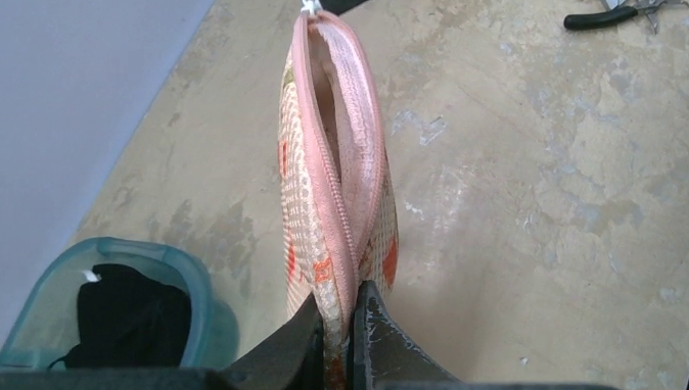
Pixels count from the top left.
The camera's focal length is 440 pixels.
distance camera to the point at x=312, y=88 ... 13.5 centimetres.
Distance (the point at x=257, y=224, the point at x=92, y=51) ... 37.6 centimetres.
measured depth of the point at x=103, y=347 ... 42.1 centimetres.
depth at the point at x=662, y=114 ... 33.7 centimetres.
